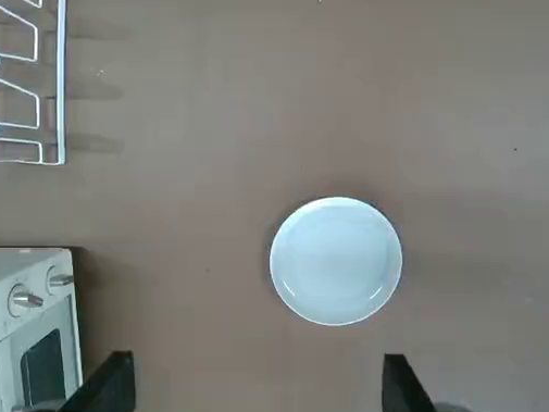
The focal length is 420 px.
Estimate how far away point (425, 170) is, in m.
0.589
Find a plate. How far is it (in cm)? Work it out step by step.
Location: (336, 254)
Edge pixels: (270, 261), (401, 261)
Span in the image = 401 − 270 = 131 px
Real span ≈ 18.5 cm
Depth = focal length × real span ÷ span in the image = 420 × 18.5 ÷ 131 = 59.3 cm
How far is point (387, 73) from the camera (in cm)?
56.9
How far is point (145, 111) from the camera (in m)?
0.578
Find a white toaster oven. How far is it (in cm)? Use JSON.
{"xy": [7, 352], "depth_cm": 44.3}
